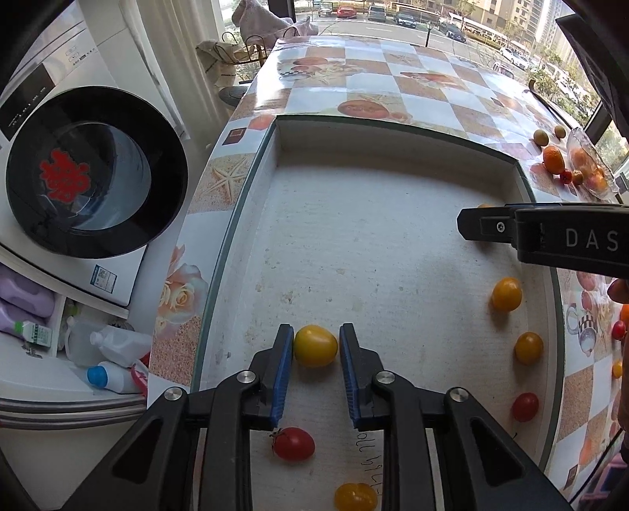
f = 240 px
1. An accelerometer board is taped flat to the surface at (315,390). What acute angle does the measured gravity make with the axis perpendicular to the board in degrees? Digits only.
0
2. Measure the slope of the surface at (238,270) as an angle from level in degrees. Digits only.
87
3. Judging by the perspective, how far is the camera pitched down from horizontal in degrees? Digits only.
66
